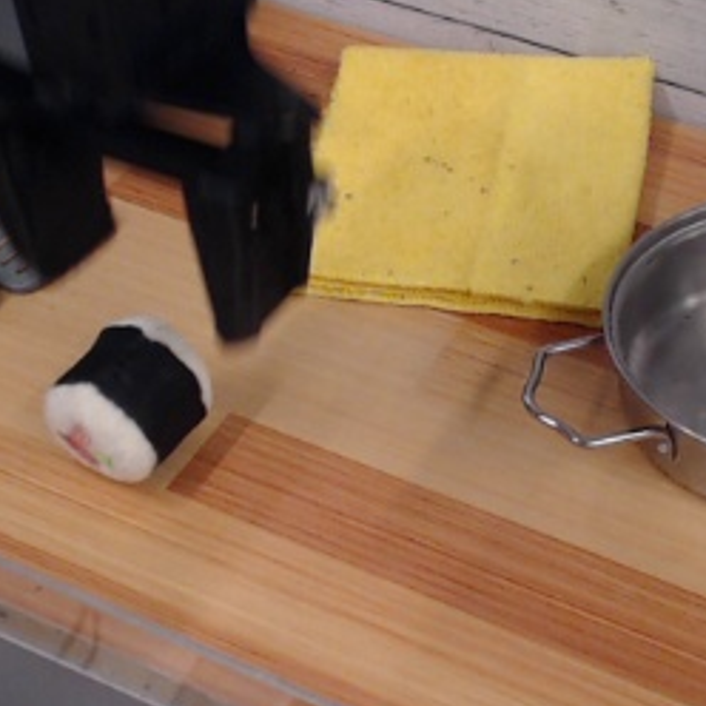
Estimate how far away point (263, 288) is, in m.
0.396
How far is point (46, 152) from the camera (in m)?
0.405
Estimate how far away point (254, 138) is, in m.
0.366
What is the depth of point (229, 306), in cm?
38.6
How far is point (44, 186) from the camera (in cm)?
40.7
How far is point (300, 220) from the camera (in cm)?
36.8
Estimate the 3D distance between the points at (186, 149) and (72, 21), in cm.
3.8
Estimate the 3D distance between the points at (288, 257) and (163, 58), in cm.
5.8
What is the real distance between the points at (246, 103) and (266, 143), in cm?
1.1
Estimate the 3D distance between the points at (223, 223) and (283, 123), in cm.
2.9
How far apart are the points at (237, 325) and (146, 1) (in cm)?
7.6
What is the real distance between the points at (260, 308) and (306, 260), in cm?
2.0
